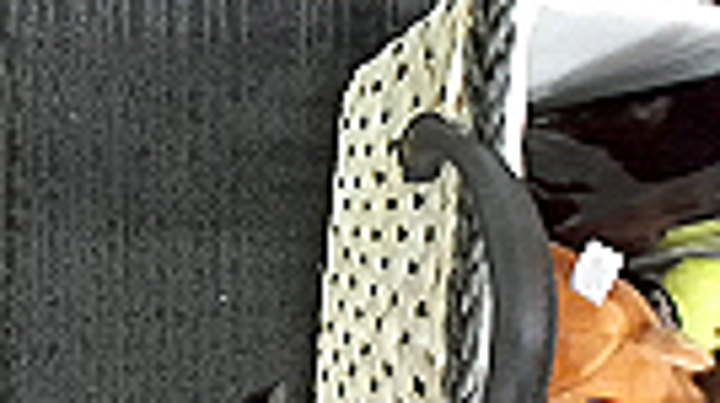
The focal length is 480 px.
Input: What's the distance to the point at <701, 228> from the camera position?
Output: 239 millimeters.
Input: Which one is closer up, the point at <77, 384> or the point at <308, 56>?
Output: The point at <77, 384>.
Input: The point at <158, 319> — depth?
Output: 282 millimeters.
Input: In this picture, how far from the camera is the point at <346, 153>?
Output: 295 millimeters.
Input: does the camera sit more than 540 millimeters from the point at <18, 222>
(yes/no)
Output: No.
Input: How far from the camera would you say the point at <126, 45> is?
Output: 283 millimeters.
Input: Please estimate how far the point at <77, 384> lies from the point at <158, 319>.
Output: 54 millimeters.
